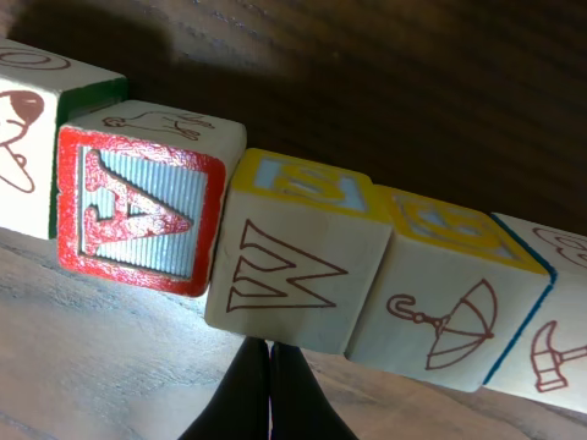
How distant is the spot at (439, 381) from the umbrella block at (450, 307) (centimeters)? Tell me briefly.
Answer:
The distance of the umbrella block at (450, 307) from the spot at (439, 381) is about 1.9 centimeters.
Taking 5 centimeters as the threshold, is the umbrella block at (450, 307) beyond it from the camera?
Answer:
yes
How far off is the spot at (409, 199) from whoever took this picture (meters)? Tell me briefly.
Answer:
The estimated depth of the spot at (409, 199) from the camera is 0.091 meters.
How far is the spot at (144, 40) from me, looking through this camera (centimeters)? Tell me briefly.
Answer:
The spot at (144, 40) appears at a camera distance of 8.6 centimeters.
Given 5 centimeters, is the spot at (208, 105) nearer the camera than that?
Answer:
no
